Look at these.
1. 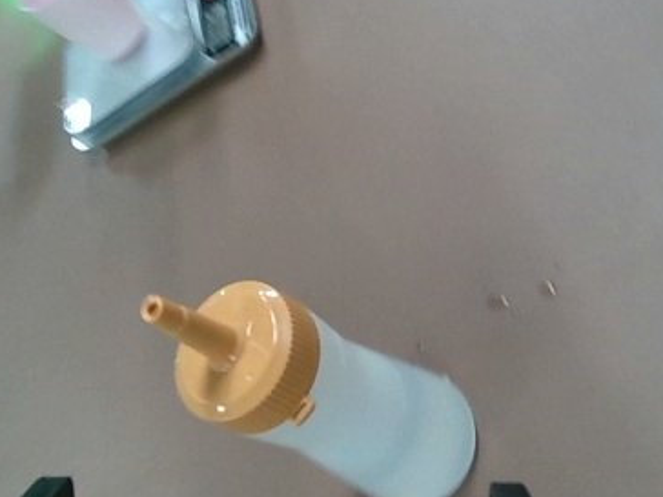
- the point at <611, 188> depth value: 37.8 cm
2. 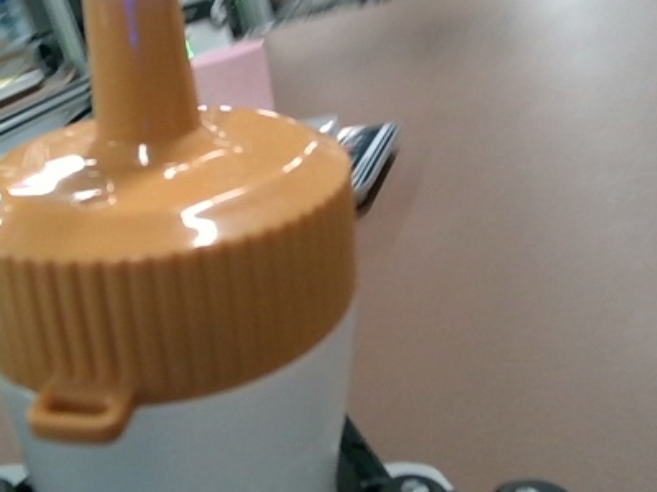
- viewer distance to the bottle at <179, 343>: 7.4 cm
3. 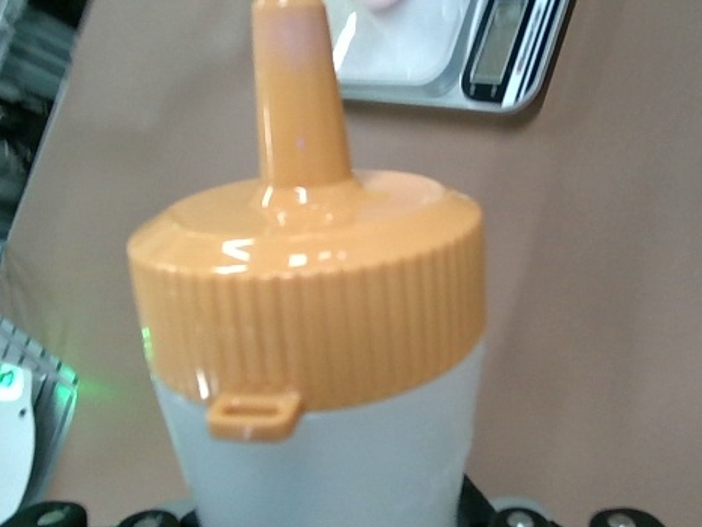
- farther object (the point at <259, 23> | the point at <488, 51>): the point at <488, 51>
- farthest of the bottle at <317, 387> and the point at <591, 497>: the point at <591, 497>
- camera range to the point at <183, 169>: 55.1 cm
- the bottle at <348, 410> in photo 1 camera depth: 27.0 cm
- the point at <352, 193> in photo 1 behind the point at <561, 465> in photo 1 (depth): 14.0 cm
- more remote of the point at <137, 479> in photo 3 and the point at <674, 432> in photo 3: the point at <137, 479> in photo 3
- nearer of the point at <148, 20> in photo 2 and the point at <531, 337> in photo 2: the point at <148, 20> in photo 2
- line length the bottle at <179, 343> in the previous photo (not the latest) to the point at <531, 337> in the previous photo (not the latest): 25.2 cm
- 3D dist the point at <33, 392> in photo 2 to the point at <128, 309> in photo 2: 1.7 cm
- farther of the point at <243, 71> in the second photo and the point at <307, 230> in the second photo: the point at <243, 71> in the second photo
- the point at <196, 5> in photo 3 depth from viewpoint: 60.6 cm
